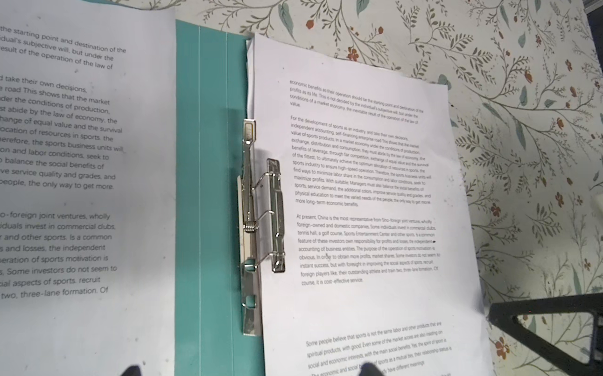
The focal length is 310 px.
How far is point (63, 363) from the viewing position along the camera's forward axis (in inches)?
5.48

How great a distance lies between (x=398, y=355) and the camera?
0.25 meters

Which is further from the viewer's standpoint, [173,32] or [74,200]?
[173,32]

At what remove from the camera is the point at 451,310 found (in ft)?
0.96

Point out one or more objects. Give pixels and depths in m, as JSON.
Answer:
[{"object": "metal clip", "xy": [262, 214], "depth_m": 0.204}]

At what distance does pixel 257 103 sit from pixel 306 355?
0.559ft

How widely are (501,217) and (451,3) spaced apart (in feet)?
0.77

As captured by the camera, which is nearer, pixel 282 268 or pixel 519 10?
pixel 282 268

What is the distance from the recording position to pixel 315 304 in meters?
0.22

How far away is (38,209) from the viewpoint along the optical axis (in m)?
0.15

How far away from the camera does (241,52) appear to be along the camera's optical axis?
9.40 inches

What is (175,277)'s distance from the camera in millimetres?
178

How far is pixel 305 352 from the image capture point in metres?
0.21

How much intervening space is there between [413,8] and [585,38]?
1.249 feet

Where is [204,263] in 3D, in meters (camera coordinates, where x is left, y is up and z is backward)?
(0.062, -0.045, -0.190)

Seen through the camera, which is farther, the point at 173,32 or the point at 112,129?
the point at 173,32

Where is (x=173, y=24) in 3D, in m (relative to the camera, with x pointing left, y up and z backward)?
(0.088, 0.105, -0.208)

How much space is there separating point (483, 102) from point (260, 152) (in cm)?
29.2
